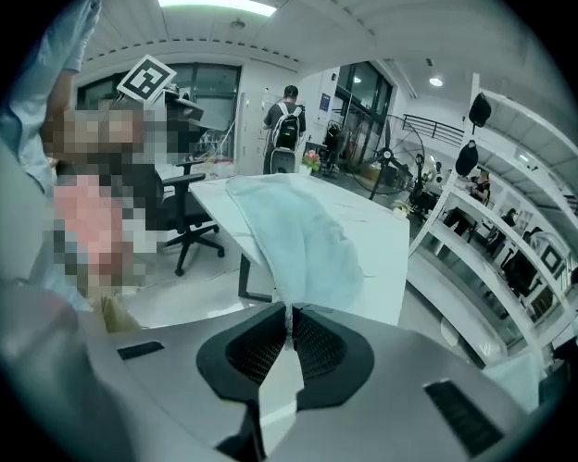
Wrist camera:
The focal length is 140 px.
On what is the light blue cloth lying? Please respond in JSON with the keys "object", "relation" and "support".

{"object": "light blue cloth", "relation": "on", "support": "white table"}

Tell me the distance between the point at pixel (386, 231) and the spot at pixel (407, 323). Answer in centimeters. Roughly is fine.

approx 111 cm

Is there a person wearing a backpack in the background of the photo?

Yes, a person wearing a backpack is standing in the background.

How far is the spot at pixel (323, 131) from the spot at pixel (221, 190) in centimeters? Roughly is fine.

approx 406 cm

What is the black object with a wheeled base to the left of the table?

It is an office chair.

